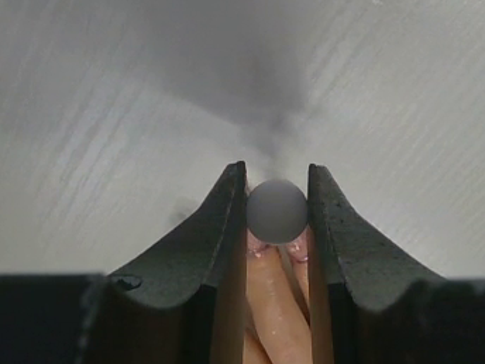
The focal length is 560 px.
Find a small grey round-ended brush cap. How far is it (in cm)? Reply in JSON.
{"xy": [277, 203], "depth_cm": 12.6}
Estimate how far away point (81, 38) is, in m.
0.139
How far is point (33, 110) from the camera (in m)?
0.150
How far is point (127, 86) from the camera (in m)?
0.148
